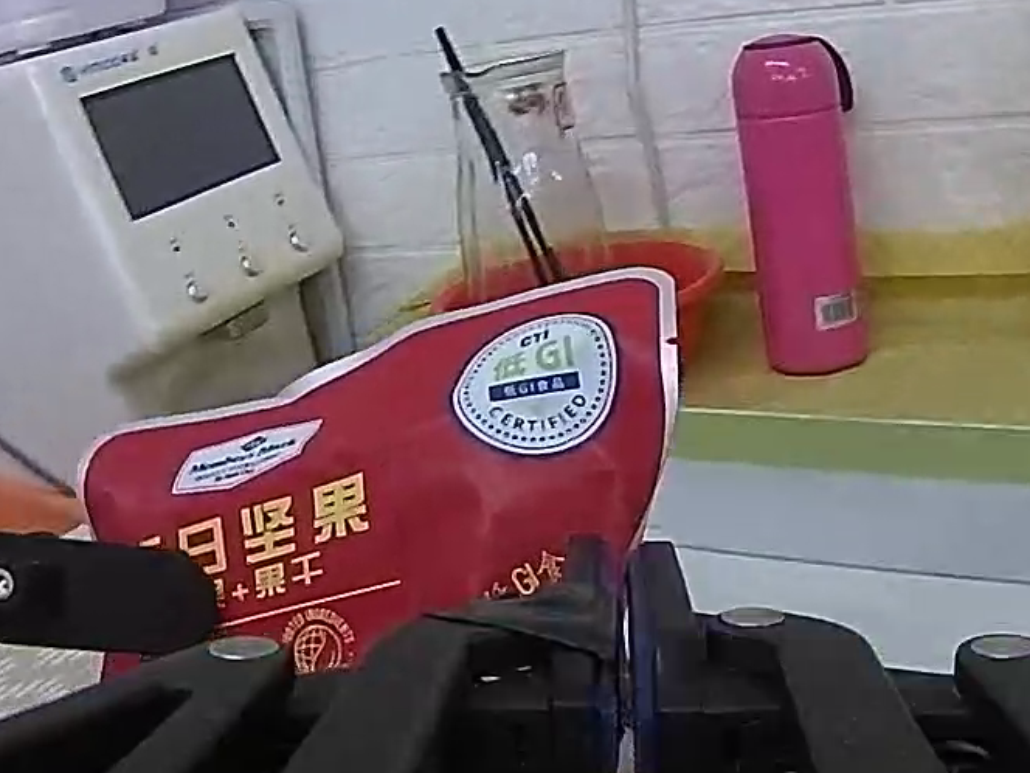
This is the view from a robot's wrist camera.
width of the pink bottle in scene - 6.1 centimetres.
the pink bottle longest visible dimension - 20.1 centimetres.
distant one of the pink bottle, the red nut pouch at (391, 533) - The pink bottle.
